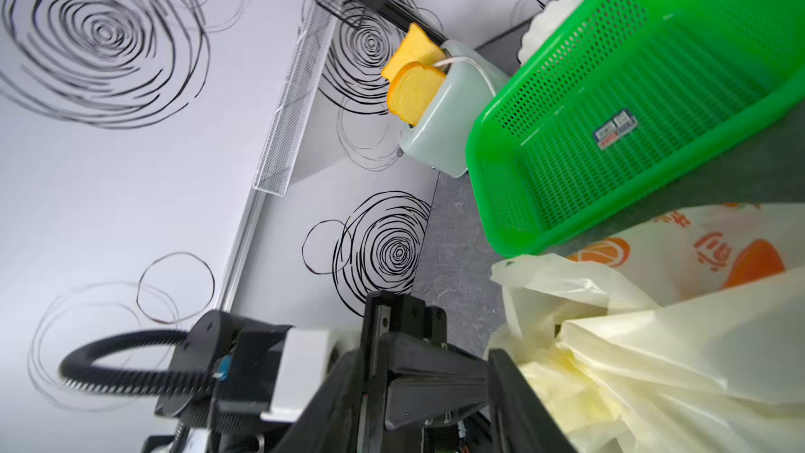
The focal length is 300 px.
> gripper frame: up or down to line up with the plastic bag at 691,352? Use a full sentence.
For pointing at the plastic bag at 691,352, the required vertical shift in the gripper frame is down.
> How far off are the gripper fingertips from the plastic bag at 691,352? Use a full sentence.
The distance separating the plastic bag at 691,352 from the fingertips is 11.0 centimetres.
